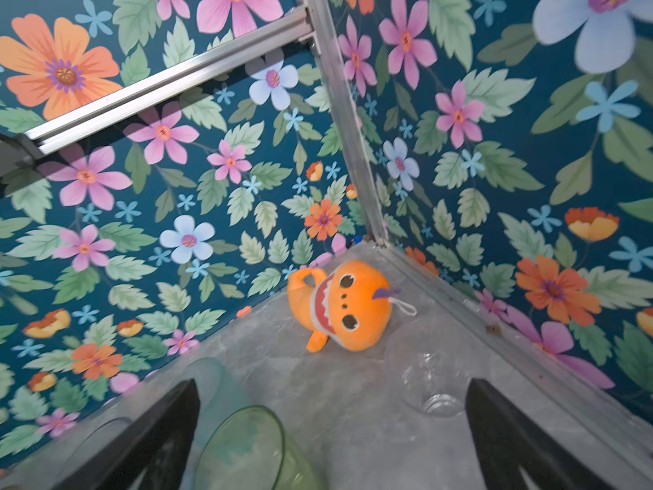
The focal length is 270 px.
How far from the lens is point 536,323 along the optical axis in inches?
14.61

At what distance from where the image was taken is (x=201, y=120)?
16.55 inches

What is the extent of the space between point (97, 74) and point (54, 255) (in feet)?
0.847

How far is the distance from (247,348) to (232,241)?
0.186 meters

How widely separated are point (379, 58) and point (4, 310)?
2.157 ft

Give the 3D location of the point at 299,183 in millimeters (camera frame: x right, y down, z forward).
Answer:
(-51, -113, 530)

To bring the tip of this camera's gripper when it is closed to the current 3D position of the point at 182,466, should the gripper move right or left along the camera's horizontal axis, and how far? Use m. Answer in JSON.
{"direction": "left", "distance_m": 0.049}

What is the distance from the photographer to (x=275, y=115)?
459 mm

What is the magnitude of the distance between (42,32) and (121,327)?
16.58 inches

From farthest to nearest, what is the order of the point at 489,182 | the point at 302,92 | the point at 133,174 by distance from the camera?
the point at 302,92, the point at 133,174, the point at 489,182

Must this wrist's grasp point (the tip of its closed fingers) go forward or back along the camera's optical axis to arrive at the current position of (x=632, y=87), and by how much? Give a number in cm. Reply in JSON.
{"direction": "forward", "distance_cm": 8.7}

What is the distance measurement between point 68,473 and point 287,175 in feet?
1.874

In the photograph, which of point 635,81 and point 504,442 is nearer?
point 504,442

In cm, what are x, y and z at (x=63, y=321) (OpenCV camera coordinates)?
(-44.1, 11.9, 45.9)

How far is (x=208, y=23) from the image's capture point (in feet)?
1.242

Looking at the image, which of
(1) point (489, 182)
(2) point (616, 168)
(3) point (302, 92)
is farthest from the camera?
(3) point (302, 92)

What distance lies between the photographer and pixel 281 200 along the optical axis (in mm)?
530

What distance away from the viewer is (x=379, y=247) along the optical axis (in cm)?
60.1

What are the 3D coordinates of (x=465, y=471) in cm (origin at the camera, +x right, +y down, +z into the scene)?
(14.1, 21.5, 28.5)

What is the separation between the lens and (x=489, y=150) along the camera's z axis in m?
0.302

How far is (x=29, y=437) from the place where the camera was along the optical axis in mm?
507

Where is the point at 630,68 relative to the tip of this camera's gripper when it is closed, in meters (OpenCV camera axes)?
(0.201, -0.158, 0.084)

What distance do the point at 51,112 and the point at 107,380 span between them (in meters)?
0.445

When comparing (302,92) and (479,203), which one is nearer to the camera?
(479,203)

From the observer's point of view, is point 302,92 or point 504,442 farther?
point 302,92

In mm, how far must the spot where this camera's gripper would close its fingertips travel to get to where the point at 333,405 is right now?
323

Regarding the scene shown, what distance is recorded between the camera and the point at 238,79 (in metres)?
0.416
